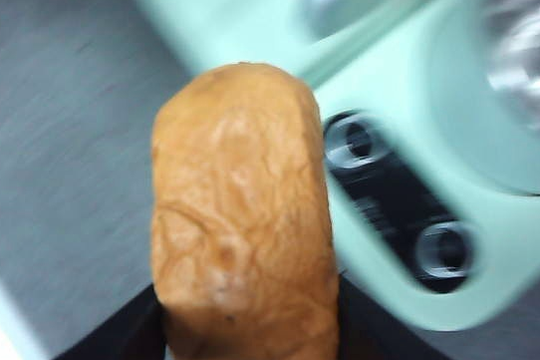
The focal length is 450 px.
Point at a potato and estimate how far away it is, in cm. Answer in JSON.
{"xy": [243, 258], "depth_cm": 10.9}
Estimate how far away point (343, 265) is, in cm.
33.2
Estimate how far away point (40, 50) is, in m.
0.375
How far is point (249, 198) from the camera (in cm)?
11.2
